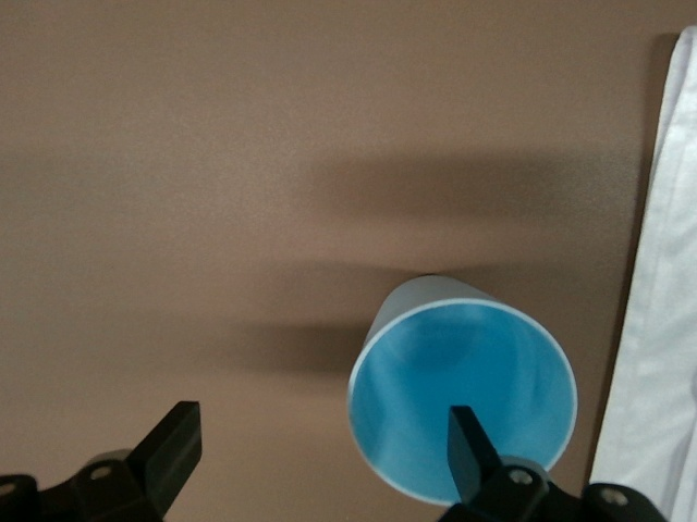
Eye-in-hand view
In the camera view, which side of the cup at x=443, y=347, left or right, faces toward the gripper?
left
From the camera's perspective, should a hand pushing the cup at x=443, y=347 sideways away from the gripper start on its left or right side?
left
If I flick the cloth at x=647, y=445 sideways toward whichever left-or-right border of the image is closest, does it go right or left?
right
